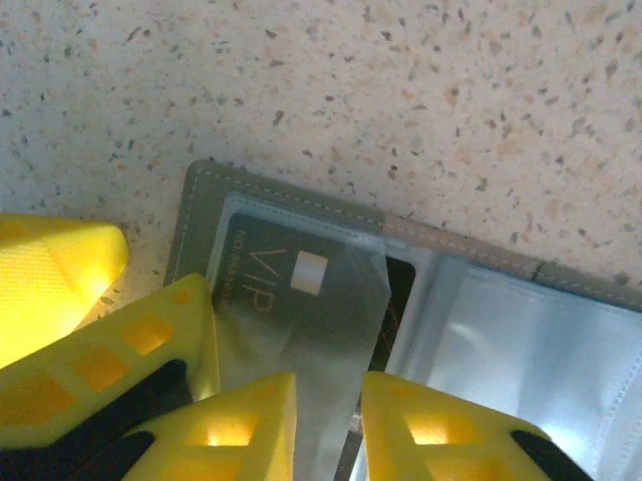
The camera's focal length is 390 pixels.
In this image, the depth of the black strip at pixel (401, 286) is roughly 11.0 cm.
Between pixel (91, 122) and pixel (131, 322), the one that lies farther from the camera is pixel (91, 122).
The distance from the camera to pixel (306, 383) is 11.5 cm.
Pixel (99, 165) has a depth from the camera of 12.0 cm.
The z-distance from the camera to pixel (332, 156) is 11.0 cm.
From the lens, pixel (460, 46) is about 10.0 cm away.
